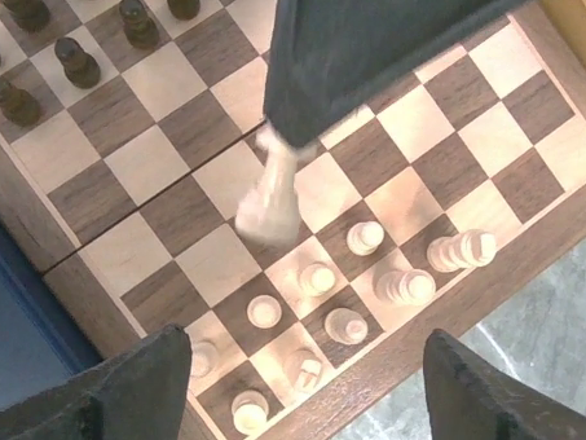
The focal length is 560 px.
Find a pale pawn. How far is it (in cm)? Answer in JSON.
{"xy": [404, 287], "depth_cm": 27.1}
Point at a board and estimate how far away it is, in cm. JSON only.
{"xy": [492, 146], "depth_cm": 29.1}
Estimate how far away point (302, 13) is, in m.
0.112
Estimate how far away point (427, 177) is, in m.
0.286
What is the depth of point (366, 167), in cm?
28.2
